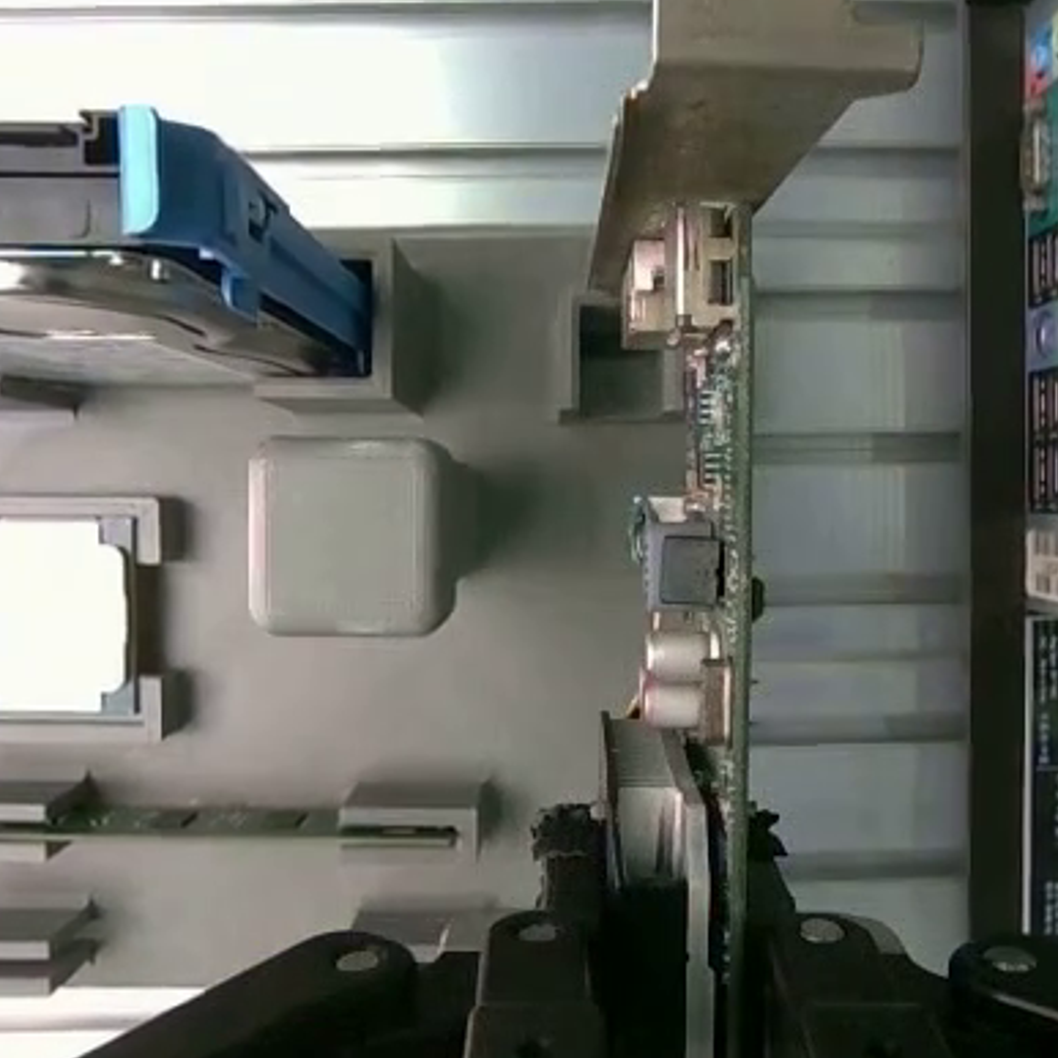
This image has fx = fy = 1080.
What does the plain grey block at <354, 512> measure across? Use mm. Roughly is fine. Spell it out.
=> Twenty-nine millimetres
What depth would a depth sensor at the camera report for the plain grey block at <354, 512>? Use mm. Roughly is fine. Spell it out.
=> One hundred fifty-four millimetres
